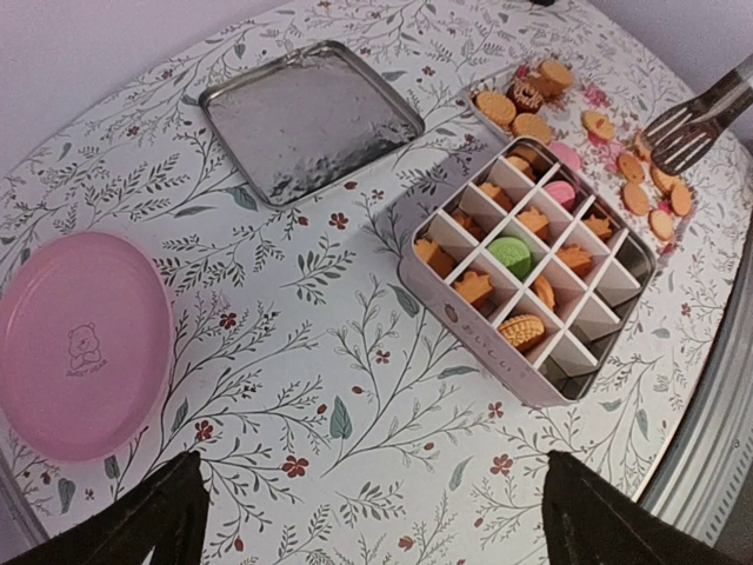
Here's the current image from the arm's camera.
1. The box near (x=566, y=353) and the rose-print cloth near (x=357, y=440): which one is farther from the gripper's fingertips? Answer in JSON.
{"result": "box"}
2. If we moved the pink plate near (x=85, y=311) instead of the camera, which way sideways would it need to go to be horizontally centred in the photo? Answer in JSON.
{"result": "right"}
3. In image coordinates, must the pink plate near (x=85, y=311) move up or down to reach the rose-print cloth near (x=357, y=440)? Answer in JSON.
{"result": "down"}
